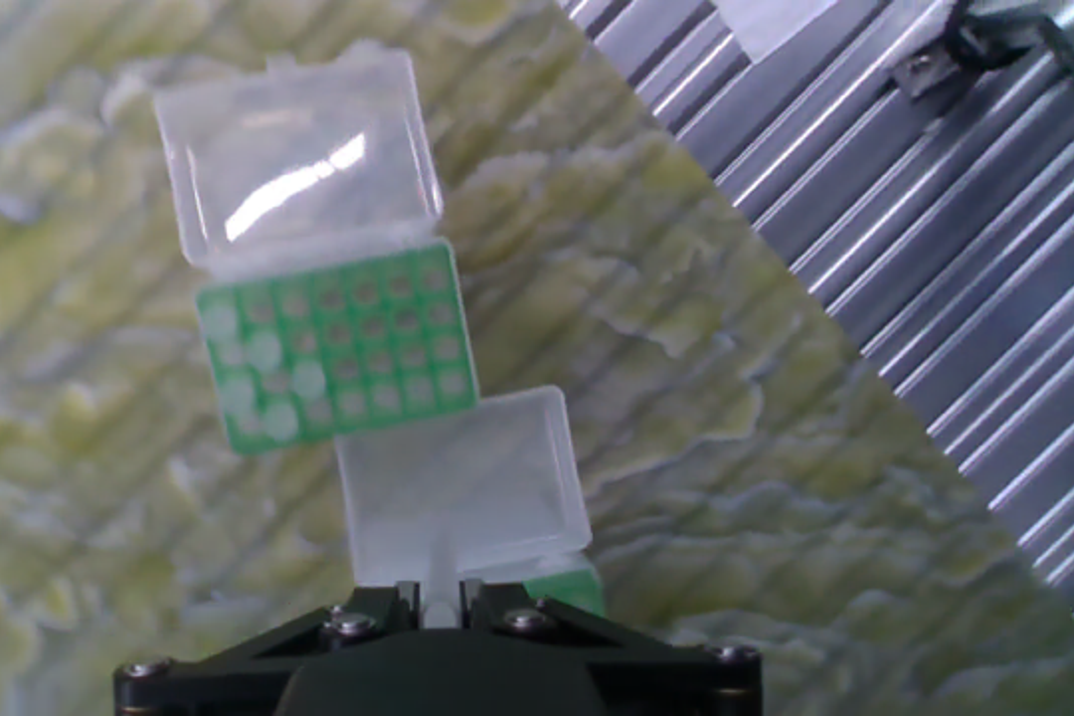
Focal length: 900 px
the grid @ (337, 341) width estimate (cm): 8
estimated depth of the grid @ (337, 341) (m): 0.43
